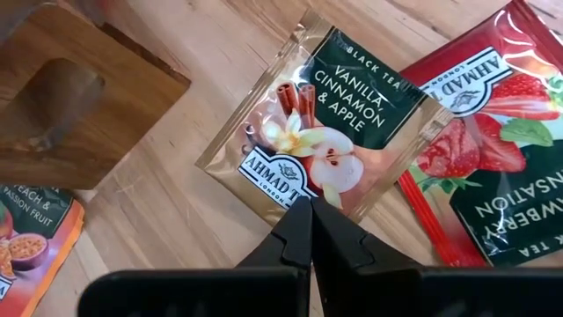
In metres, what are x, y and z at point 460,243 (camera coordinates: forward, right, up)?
(0.098, 0.060, -0.029)

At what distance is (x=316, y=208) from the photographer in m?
0.092

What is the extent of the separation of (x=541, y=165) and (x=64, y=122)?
0.173 meters

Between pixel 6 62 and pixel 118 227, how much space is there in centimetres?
8.3

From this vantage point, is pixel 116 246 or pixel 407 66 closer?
pixel 407 66

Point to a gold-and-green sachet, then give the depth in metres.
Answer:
(325,123), 0.107 metres

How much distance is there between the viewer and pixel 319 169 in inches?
4.21

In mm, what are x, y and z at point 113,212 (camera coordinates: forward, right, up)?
(141, -86, -27)

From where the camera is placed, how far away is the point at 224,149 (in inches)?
4.60

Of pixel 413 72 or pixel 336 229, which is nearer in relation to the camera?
pixel 336 229

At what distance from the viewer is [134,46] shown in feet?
0.356

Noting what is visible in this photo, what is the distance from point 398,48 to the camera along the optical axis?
11.7 centimetres

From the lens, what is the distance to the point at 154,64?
0.118 m

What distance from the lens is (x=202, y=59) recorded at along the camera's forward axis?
0.462ft

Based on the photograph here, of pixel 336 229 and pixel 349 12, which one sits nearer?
pixel 336 229

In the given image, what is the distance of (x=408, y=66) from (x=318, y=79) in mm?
37

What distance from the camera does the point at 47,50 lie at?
3.46 inches

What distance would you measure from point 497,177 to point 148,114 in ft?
0.478

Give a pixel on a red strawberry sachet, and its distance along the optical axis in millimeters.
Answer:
[479, 151], 98 millimeters
